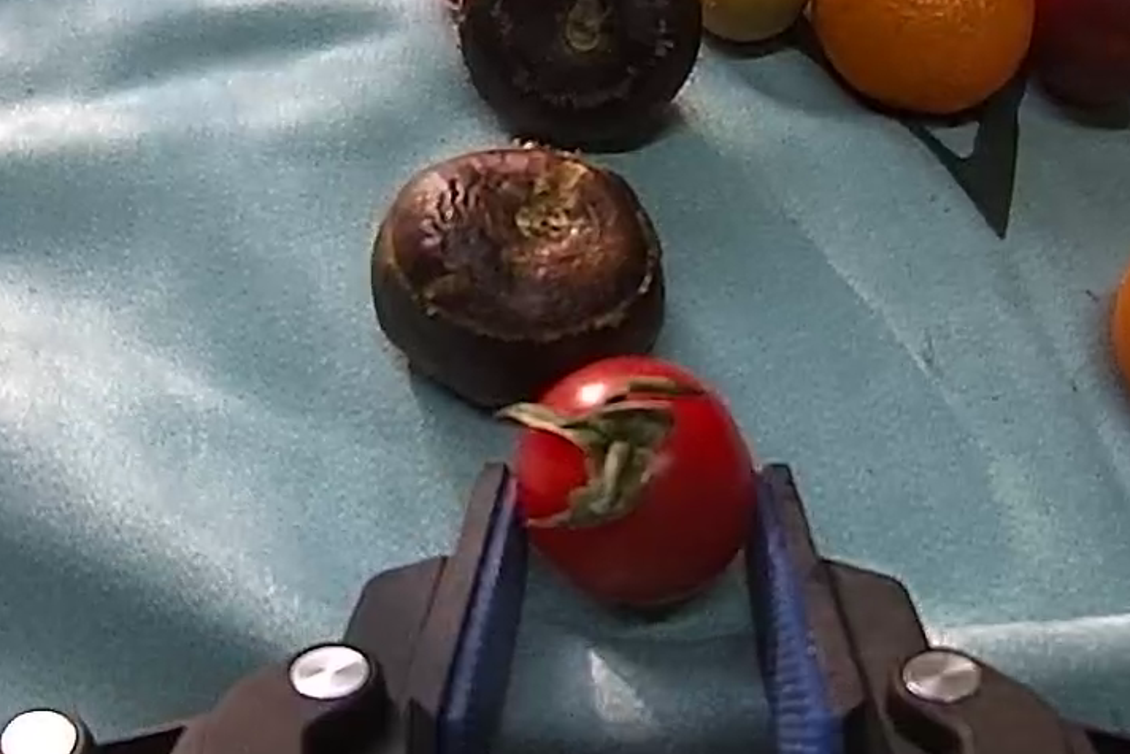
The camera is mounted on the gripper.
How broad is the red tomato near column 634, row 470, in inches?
1.1 in.

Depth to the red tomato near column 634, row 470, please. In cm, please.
10.5 cm.

